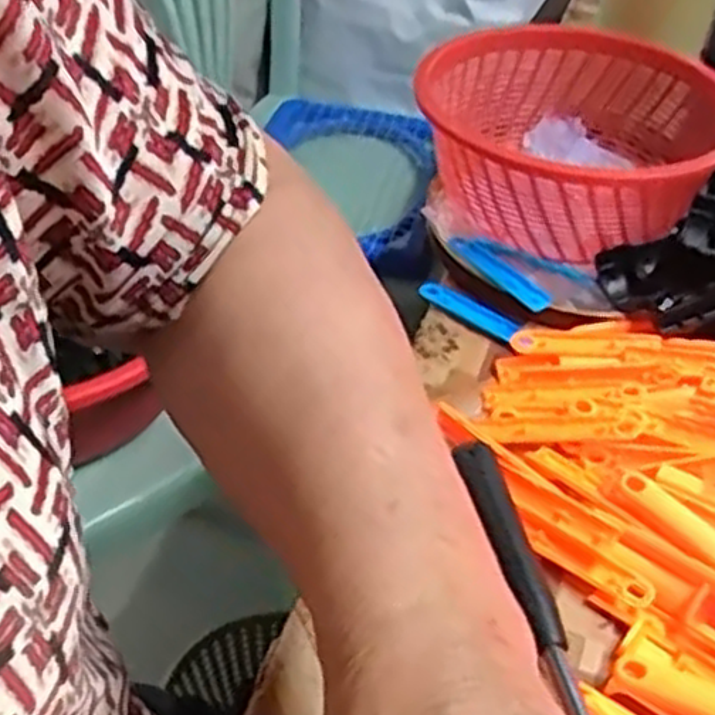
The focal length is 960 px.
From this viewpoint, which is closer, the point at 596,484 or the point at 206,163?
the point at 206,163

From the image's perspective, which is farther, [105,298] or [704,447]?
[704,447]

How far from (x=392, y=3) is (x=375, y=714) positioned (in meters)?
1.162

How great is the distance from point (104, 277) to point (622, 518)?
0.229m

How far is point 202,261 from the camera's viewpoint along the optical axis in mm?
320

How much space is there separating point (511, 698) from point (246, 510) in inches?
5.57

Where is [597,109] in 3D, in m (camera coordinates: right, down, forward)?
(0.160, -0.164, 0.633)

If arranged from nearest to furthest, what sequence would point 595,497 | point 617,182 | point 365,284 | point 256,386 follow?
point 256,386, point 365,284, point 595,497, point 617,182

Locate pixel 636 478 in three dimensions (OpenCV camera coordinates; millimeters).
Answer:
(118, 51, 398)

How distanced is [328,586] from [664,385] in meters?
0.277

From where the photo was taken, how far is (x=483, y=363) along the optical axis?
48.9 cm

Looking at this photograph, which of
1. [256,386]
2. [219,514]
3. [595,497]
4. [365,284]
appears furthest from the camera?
[219,514]

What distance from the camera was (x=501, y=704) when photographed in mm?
195

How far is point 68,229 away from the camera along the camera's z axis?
280 mm

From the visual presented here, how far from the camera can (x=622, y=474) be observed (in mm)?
403

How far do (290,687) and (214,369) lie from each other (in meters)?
0.121

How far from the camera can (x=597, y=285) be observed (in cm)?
52.2

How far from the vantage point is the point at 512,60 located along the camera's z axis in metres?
0.602

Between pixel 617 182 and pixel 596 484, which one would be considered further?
pixel 617 182

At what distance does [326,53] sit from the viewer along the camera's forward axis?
1.287 meters

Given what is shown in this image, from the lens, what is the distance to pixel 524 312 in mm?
496

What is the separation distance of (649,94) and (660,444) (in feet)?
0.895

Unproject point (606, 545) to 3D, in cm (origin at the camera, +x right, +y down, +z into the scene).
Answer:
(10.1, 7.6, 38.2)
